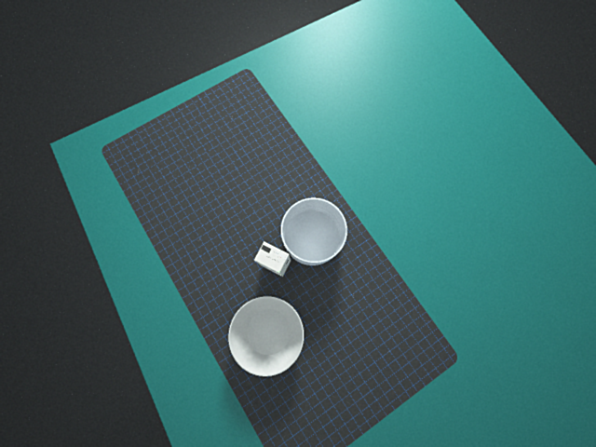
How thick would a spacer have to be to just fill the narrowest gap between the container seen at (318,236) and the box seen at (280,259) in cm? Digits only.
0.6
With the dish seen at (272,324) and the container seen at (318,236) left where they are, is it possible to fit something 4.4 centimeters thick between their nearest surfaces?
Yes
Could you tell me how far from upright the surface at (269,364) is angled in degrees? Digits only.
30
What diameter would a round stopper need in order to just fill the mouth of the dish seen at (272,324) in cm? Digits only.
11.6
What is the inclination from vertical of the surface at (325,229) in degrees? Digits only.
90
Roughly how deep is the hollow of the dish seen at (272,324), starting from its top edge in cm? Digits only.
4.2
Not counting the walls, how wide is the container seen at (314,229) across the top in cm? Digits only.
10.4
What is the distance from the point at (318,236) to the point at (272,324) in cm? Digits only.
17.7
